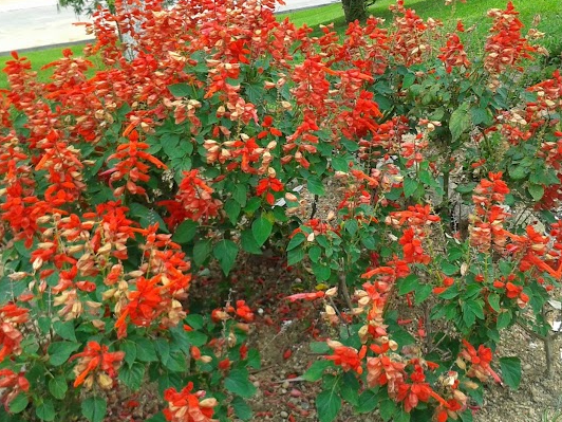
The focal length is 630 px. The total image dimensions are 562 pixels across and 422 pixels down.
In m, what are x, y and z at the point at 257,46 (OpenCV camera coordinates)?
(-0.10, -0.68, 2.61)

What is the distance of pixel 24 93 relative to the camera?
2.81 meters

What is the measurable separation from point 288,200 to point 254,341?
1.13 metres

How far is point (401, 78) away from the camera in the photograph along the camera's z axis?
3337 millimetres

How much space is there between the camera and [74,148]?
2466mm

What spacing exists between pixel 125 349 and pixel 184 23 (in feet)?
5.30

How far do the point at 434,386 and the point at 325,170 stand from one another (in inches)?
37.5

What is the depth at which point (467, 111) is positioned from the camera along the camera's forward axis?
295 centimetres

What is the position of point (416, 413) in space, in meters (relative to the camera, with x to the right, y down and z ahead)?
(0.47, 0.71, 2.21)

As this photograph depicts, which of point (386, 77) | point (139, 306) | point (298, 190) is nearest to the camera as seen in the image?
point (139, 306)

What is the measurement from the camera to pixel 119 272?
5.90ft

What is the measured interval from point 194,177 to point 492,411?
5.41ft

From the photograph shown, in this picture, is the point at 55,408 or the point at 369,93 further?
the point at 369,93

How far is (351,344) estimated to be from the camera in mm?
2156

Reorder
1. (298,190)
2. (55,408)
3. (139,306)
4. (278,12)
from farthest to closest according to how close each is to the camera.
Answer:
(278,12), (298,190), (55,408), (139,306)

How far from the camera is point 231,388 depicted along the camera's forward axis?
205 centimetres

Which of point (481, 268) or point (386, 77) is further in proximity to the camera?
point (386, 77)

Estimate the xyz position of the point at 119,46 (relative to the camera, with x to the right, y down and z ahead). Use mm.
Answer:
(-789, -808, 3131)

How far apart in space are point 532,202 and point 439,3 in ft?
40.2

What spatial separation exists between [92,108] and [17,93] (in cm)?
55

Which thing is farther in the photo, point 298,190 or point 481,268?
point 298,190

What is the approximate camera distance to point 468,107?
9.74ft

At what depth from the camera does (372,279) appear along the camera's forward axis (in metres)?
2.74
